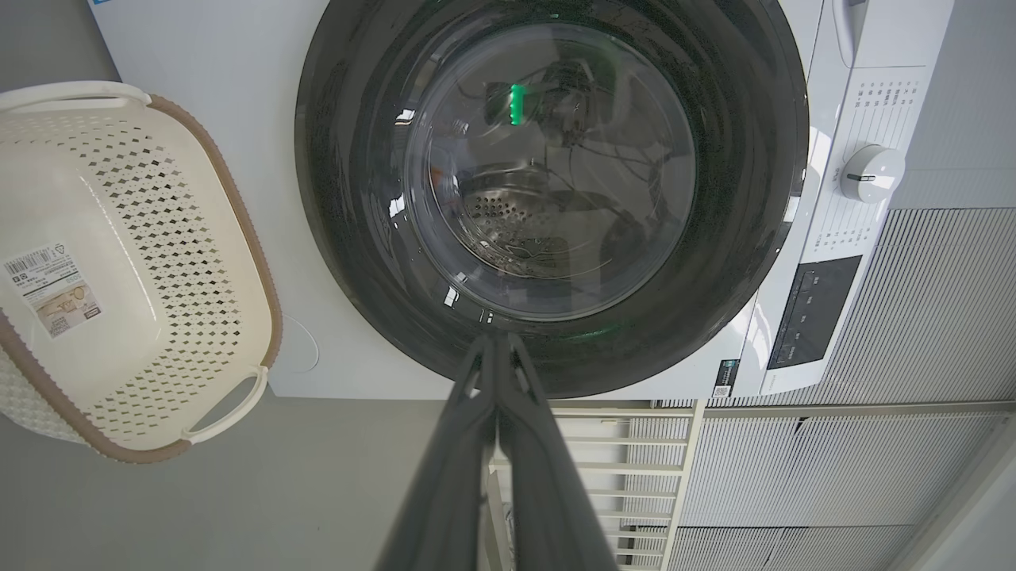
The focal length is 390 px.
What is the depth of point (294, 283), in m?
0.469
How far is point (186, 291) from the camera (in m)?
0.423
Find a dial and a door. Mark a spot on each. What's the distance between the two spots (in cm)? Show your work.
Dial: at (871, 172), depth ≈ 33.1 cm
Door: at (348, 198), depth ≈ 36.9 cm
Offset across the image ≈ 47.8 cm
Depth offset = 36.9 − 33.1 = 3.8 cm
Distance = √(offset across the image² + depth offset²) = √(47.8² + 3.8²) = 48.0 cm
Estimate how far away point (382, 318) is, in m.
0.419
